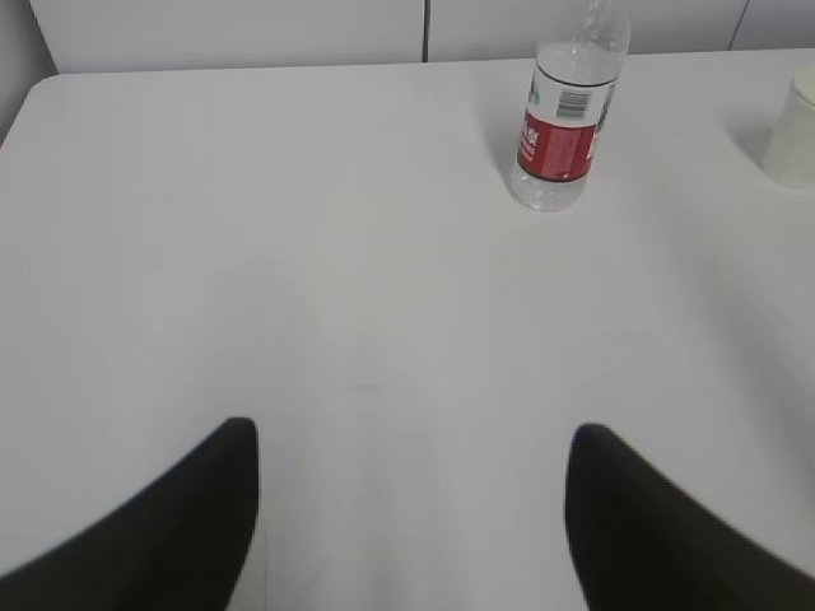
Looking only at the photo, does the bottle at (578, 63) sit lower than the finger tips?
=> No.
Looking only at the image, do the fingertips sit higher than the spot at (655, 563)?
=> Yes.
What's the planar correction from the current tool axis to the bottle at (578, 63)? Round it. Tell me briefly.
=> Shift it 11 cm to the right and 6 cm up.
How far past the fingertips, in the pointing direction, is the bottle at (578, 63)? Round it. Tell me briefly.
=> Around 37 cm forward.
